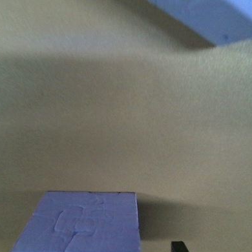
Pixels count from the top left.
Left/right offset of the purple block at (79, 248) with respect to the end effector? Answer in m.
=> left by 0.007 m
